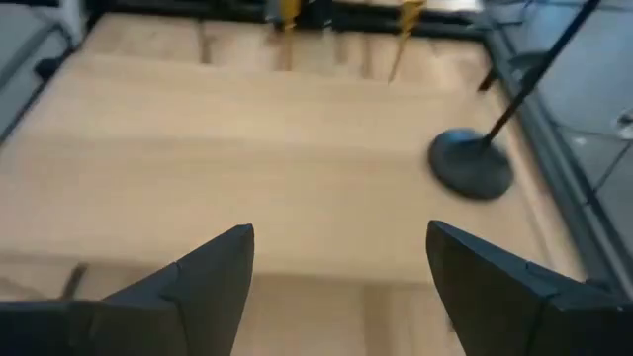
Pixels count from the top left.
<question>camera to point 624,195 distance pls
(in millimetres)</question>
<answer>Looks like 1548 millimetres.</answer>
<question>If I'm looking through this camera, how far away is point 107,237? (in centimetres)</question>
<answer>It's 21.2 centimetres away.</answer>
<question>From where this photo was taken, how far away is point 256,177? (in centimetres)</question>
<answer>24.8 centimetres.</answer>
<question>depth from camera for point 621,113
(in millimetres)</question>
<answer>That's 1878 millimetres.</answer>
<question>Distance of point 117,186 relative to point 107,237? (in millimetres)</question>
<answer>I'd say 40 millimetres.</answer>
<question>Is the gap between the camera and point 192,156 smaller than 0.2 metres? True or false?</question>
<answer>false</answer>
